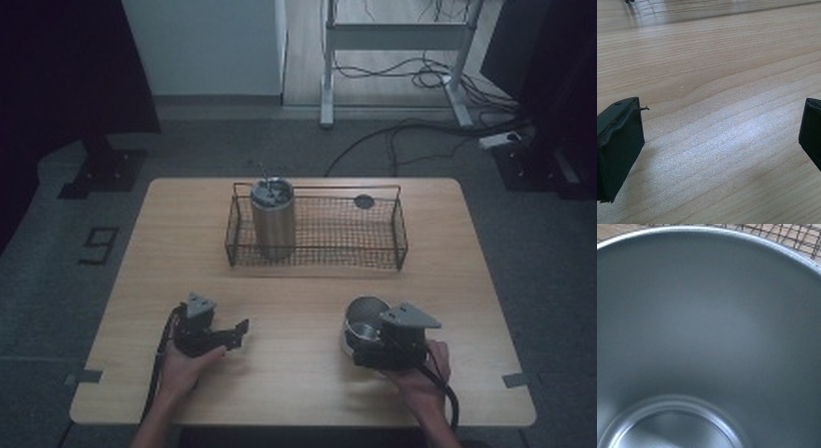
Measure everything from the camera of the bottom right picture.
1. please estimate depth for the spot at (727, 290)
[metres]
0.100 metres
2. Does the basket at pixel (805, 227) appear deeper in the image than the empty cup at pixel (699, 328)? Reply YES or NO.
YES
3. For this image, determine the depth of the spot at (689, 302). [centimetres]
10.2 centimetres
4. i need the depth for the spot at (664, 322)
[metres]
0.104 metres
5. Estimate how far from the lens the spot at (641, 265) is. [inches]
3.7 inches
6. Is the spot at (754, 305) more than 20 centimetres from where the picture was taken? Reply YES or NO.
NO
